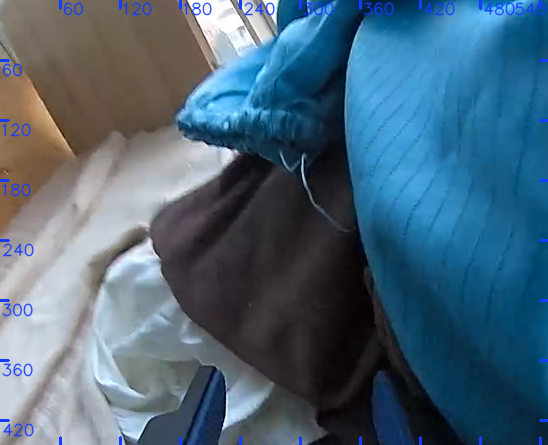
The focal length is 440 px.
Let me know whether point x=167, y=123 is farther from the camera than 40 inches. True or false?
False
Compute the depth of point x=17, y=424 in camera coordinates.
The depth of point x=17, y=424 is 12.8 inches.
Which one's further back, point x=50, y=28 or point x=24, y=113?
Between point x=50, y=28 and point x=24, y=113, the object deeper in the scene is point x=24, y=113.
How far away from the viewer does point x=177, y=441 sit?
The estimated depth of point x=177, y=441 from the camera is 3.1 inches.
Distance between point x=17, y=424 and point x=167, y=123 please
The Euclidean distance from point x=17, y=424 to point x=167, y=123 measures 21.5 inches.
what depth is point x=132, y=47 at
The camera is separated from point x=132, y=47 by 25.5 inches.
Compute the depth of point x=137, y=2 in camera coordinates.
The range from the camera to point x=137, y=2 is 22.6 inches.
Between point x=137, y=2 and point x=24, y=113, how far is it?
The 3D distance between point x=24, y=113 and point x=137, y=2 comes to 20.6 inches.
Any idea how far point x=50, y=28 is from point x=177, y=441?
The segment joining point x=50, y=28 and point x=177, y=441 has a length of 34.3 inches.
